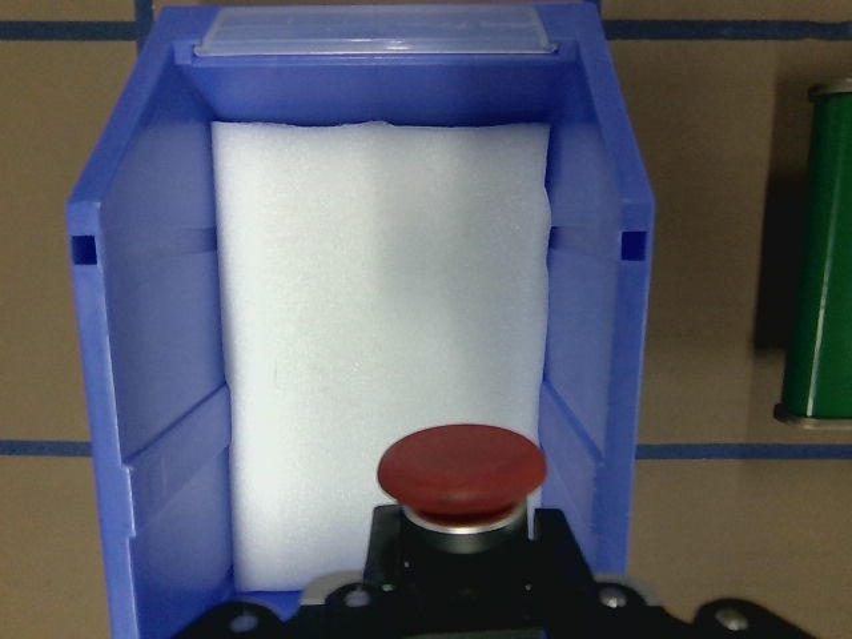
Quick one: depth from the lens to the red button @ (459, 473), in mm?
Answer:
138 mm
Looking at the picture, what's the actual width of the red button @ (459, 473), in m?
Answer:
0.039 m
